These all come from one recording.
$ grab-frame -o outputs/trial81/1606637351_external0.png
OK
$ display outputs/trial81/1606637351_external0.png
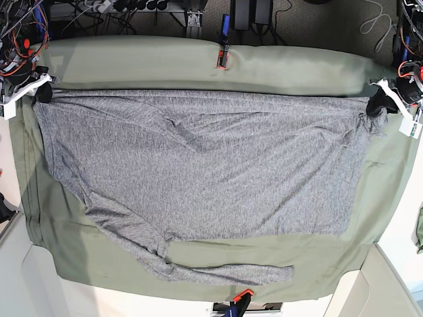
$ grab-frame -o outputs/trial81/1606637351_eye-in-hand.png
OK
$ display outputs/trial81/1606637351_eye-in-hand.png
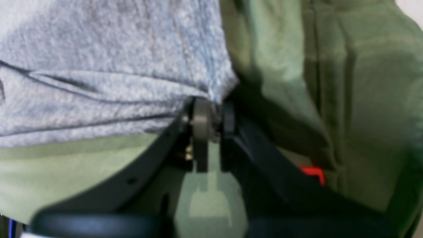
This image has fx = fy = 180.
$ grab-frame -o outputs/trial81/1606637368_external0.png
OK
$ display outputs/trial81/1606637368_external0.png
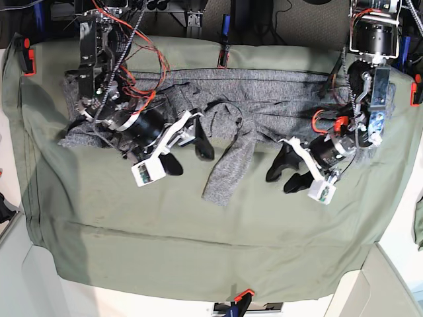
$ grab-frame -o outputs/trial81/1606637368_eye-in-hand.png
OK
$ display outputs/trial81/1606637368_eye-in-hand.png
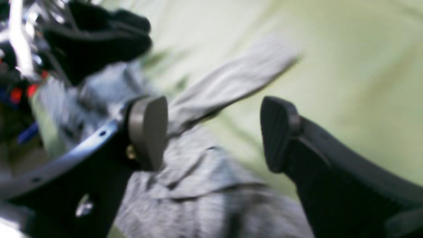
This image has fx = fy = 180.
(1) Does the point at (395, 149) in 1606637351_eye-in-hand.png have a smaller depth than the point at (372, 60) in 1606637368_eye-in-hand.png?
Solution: Yep.
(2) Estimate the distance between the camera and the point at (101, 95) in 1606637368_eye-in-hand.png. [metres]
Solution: Around 0.325 meters.
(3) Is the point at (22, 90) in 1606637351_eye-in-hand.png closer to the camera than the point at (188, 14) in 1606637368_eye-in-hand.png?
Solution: Yep.
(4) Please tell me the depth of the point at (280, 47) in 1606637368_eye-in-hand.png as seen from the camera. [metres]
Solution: Around 0.241 meters.
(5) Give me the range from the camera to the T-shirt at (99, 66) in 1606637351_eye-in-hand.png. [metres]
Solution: Around 0.138 meters.
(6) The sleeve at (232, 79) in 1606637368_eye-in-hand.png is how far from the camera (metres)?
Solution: Around 0.251 meters.
